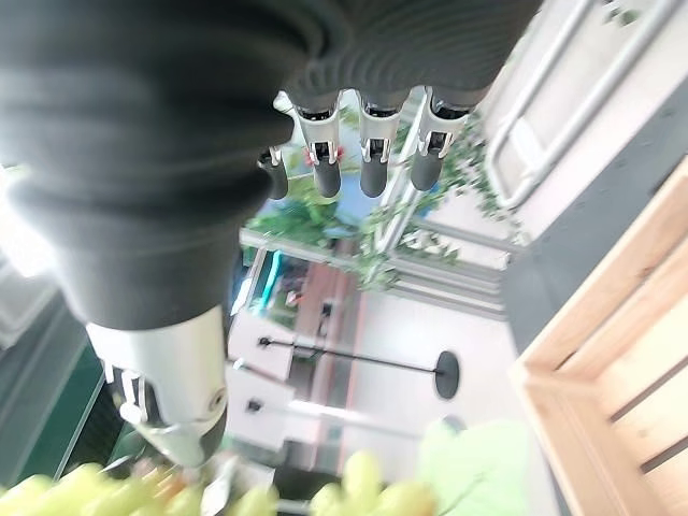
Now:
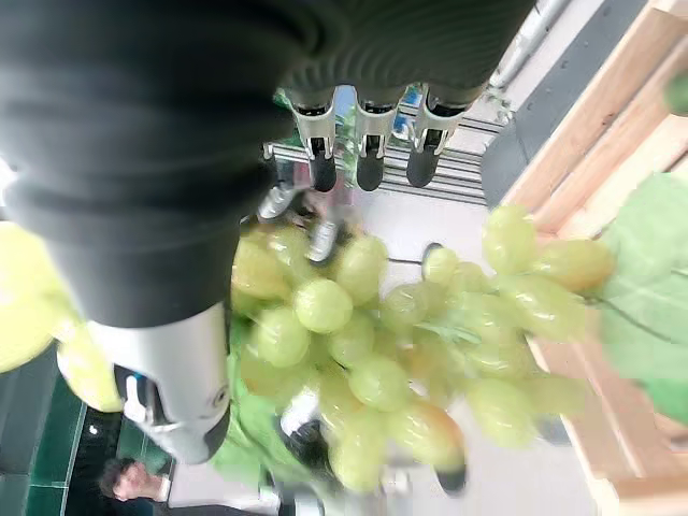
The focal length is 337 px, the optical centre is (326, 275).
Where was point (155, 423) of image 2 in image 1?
on the gripper
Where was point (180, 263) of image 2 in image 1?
on the gripper
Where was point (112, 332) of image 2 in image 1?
on the gripper
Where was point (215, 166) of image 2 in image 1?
on the gripper
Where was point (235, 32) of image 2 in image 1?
on the gripper
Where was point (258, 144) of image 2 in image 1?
on the gripper
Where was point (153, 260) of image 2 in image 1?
on the gripper
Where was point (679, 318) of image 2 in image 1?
out of view
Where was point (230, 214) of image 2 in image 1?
on the gripper
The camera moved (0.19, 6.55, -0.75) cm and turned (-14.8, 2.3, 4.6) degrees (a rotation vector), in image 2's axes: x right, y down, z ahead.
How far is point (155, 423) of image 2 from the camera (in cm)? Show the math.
In image 1: it moves with the camera, so can't triangulate
Depth by eye ≈ 8.1 cm
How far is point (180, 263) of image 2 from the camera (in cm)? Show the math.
In image 1: it moves with the camera, so can't triangulate
Depth by eye ≈ 6.3 cm
